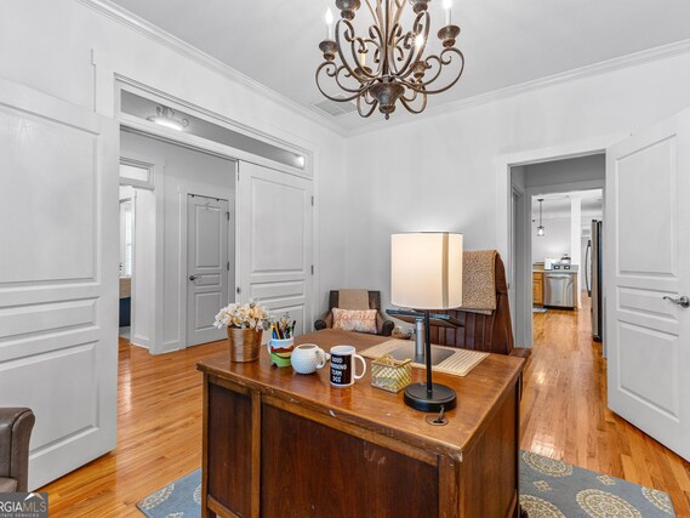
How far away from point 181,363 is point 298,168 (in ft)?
8.50

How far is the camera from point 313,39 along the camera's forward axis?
2.45m

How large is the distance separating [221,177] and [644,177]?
485cm

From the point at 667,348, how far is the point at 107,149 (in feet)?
11.8

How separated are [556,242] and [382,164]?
7.77m

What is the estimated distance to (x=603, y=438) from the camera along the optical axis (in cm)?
228

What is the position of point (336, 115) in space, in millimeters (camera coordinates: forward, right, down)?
(3723, -83, -1507)

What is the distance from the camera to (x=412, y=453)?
0.93 m

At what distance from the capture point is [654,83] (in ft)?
8.11

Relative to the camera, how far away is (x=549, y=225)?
9669mm

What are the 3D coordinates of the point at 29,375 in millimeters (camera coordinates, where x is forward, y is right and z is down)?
(1842, -1582, 585)

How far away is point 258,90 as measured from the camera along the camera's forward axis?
3.13 metres

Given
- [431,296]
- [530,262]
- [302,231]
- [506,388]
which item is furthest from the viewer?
[530,262]

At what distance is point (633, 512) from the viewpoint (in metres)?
1.61

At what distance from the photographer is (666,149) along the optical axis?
2.10 m

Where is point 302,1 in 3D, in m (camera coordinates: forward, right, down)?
(2.07, -0.24, -1.50)

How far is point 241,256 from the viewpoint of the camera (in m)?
3.12

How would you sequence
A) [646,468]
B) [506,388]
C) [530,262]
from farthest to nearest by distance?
[530,262]
[646,468]
[506,388]

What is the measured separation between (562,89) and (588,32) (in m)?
0.59

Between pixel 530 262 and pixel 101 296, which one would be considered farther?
pixel 530 262

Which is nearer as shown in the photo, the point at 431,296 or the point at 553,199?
the point at 431,296

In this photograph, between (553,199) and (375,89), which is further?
(553,199)

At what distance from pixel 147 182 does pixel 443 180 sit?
3549 millimetres
